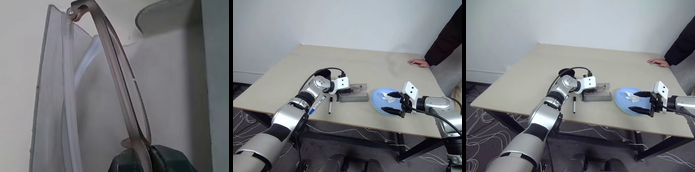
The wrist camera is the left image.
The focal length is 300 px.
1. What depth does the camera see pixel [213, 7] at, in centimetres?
14.3cm.
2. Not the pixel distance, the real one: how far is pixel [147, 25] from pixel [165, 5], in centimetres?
1.7cm.
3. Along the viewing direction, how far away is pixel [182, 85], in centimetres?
15.7cm.
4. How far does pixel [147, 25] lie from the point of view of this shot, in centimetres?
17.8cm.
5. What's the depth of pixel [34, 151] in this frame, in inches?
4.4in.
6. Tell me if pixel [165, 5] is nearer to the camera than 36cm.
Yes.
